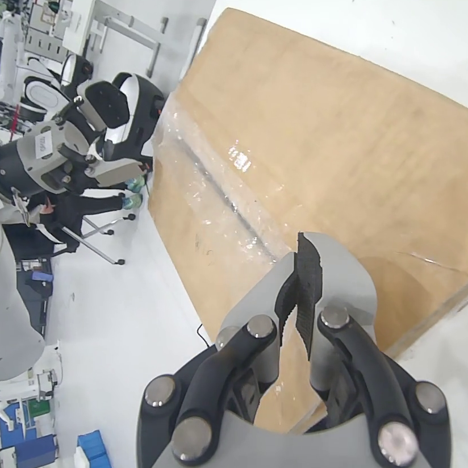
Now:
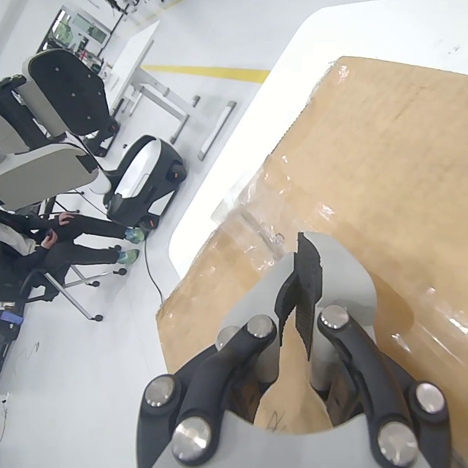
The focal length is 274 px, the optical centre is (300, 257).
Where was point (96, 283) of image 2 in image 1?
[111, 231]
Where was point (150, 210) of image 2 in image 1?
[142, 152]
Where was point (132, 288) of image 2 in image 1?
[145, 231]
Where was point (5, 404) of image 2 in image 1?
[58, 350]
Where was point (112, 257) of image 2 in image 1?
[117, 203]
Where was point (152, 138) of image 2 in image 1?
[128, 75]
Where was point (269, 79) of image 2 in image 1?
[218, 3]
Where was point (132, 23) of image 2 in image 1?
out of view
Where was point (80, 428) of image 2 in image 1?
[128, 353]
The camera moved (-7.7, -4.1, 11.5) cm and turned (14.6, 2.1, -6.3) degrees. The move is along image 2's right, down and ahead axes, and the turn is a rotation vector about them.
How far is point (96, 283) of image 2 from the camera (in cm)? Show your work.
In image 1: (111, 231)
Lens distortion: small
With the camera's turn undone = (111, 231) rotated by (-14.6, -2.1, 6.3) degrees = (96, 280)
Parallax in y = 280 - 283 = -3 px, too small to triangulate
Depth ≈ 247.0 cm
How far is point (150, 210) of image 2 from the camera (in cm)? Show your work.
In image 1: (142, 152)
Lens distortion: small
With the camera's turn undone = (142, 152) rotated by (-14.6, -2.1, 6.3) degrees = (148, 209)
Parallax in x = 148 - 150 = -2 px, too small to triangulate
Depth ≈ 198.4 cm
